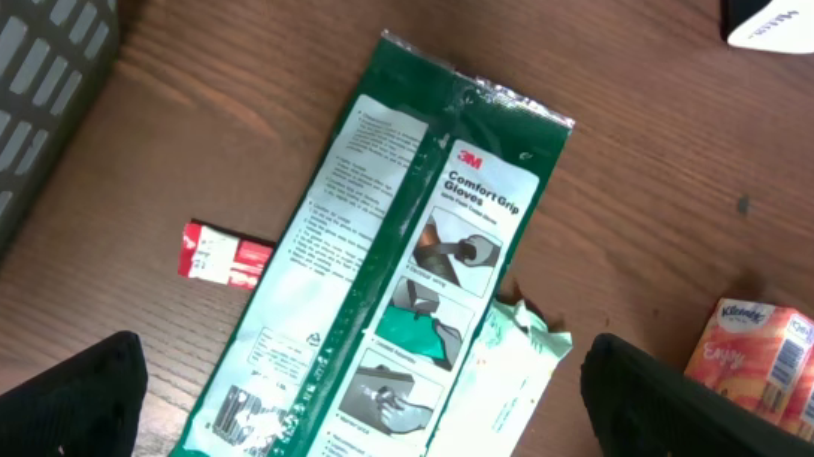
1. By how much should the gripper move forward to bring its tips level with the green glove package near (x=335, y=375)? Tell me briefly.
Estimated 5.4 inches.
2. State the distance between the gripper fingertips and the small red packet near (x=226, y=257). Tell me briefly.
8.8 inches, roughly.
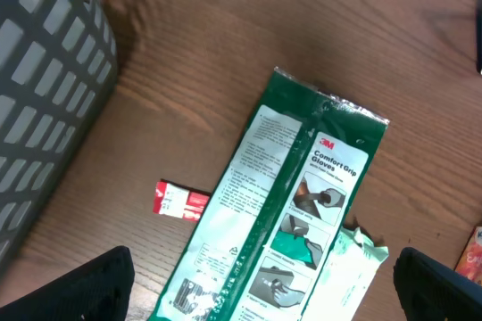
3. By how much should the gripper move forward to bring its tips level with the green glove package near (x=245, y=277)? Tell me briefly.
Estimated 5.3 inches.
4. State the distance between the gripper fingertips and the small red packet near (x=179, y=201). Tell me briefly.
8.9 inches, roughly.
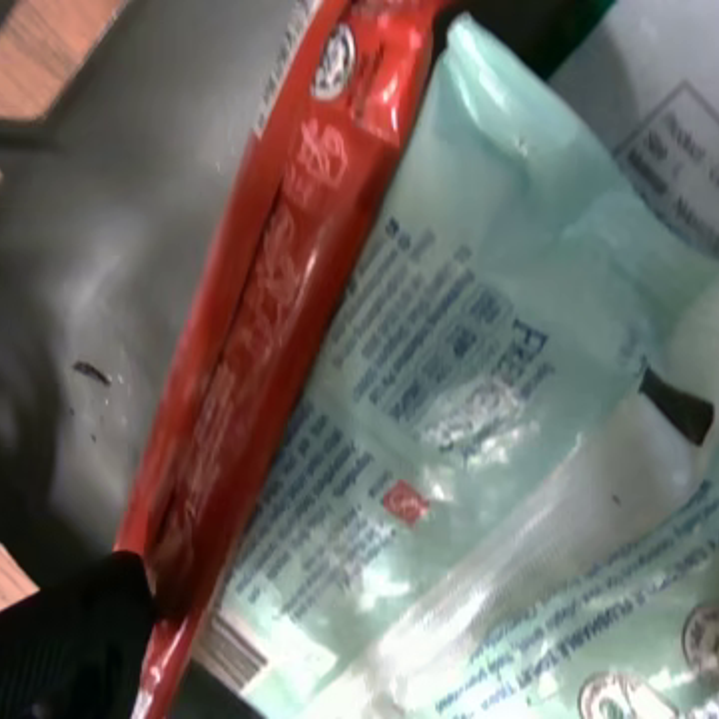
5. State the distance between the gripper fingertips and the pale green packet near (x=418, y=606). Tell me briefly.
0.3 inches, roughly.
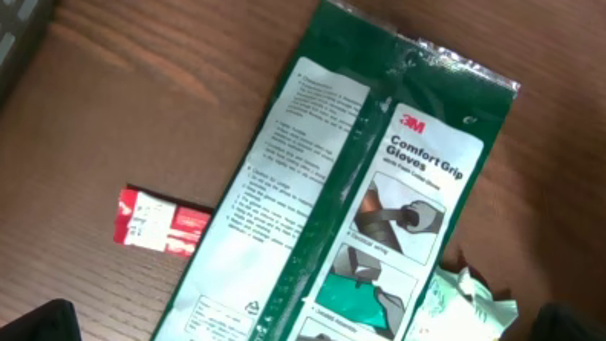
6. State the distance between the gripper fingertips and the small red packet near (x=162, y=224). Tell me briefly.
8.8 inches, roughly.
